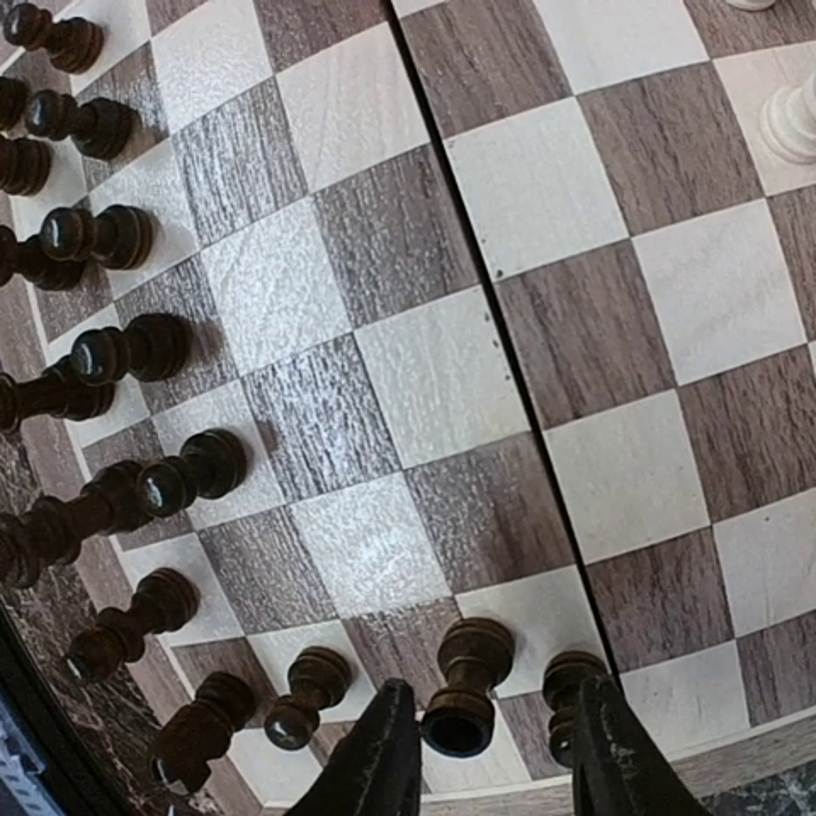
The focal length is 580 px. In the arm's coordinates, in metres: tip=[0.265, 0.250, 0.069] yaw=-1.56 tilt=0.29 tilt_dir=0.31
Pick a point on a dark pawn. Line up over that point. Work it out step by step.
Dark pawn: at (478, 645)
Going straight down, the gripper lands at: (509, 619)
Error right in the picture ≈ -0.006 m
Error up in the picture ≈ -0.003 m
Picture right, in the arm's axes = (cos(yaw), sin(yaw)) = (cos(-1.56), sin(-1.56)) = (0.011, -1.000)
Picture up, in the arm's axes = (-sin(yaw), cos(yaw)) = (1.000, 0.011)
Move = error right * picture right + error up * picture up = -0.006 * (0.011, -1.000) + (-0.003) * (1.000, 0.011) = (-0.003, 0.006) m
Goal = tip + move = (0.265, 0.250) + (-0.003, 0.006) = (0.262, 0.256) m
Distance to move = sqrt((-0.003)^2 + 0.006^2) = 0.007 m
Lined up to begin with (within 0.02 m)? 0.007 < 0.02, so yes
